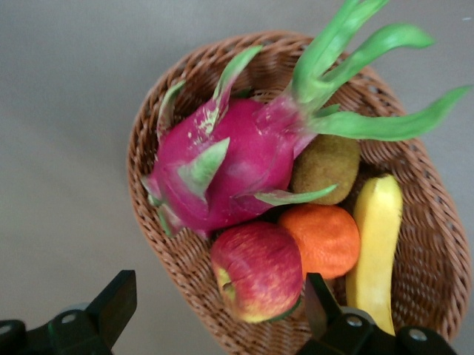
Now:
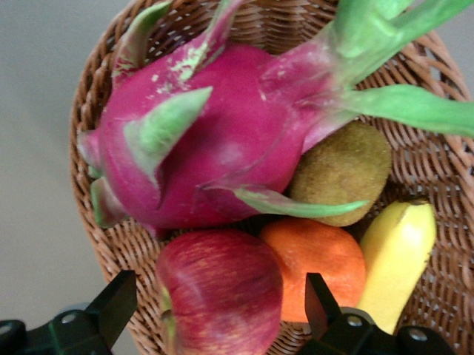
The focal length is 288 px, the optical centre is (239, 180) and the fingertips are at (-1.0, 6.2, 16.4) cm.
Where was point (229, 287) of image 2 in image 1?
[264, 256]
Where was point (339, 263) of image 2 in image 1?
[337, 230]
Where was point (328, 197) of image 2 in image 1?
[319, 186]
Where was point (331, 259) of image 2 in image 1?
[331, 228]
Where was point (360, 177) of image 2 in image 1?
[338, 167]
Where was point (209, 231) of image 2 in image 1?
[242, 225]
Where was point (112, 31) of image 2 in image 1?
[148, 103]
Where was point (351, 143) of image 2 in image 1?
[327, 144]
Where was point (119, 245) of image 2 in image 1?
[176, 252]
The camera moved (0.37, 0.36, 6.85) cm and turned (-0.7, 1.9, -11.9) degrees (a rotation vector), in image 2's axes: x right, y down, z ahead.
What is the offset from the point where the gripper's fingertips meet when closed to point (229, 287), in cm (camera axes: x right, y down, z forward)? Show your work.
Match in image 1: (264, 256)
Lens distortion: small
With the camera's turn undone = (264, 256) rotated by (0.7, -1.9, 11.9) degrees = (239, 255)
Parallax in y = 255 - 287 = -32 px
Pixels from centre = 255 - 180 = 75 px
Depth = (focal length * move down - pixels from centre * move ahead) / parallax = (288 * 0.36 - 75 * 6.85) / (-32) = (103.68 - 513.75) / (-32) = -410.07 / (-32) = 12.8 cm
Right of the camera = (x - centre x) * depth / focal length = (229 - 239) * 12.8 / 288 = -0.4 cm
Down from the camera = (y - centre y) * depth / focal length = (287 - 180) * 12.8 / 288 = 4.8 cm
From the fingertips = (right, down, depth) - fingertips = (-0.4, 4.8, 12.8) - (-1.0, 6.2, 16.4) = (0.6, -1.4, -3.6) cm
Between the fingers? maybe
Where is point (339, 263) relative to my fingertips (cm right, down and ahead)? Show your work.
Match in image 1: (337, 230)
Lens distortion: small
With the camera's turn undone = (337, 230) rotated by (0.7, -1.9, 11.9) degrees = (314, 244)
Parallax in x = 314 - 339 = -25 px
Pixels from centre = 314 - 239 = 75 px
Depth = (focal length * move right - pixels from centre * move ahead) / parallax = (288 * 0.37 - 75 * 6.85) / (-25) = (106.56 - 513.75) / (-25) = -407.19 / (-25) = 16.3 cm
Right of the camera = (x - centre x) * depth / focal length = (339 - 239) * 16.3 / 288 = 5.7 cm
Down from the camera = (y - centre y) * depth / focal length = (263 - 180) * 16.3 / 288 = 4.7 cm
From the fingertips = (right, down, depth) - fingertips = (5.7, 4.7, 16.3) - (-1.0, 6.2, 16.4) = (6.7, -1.5, -0.1) cm
Between the fingers? no
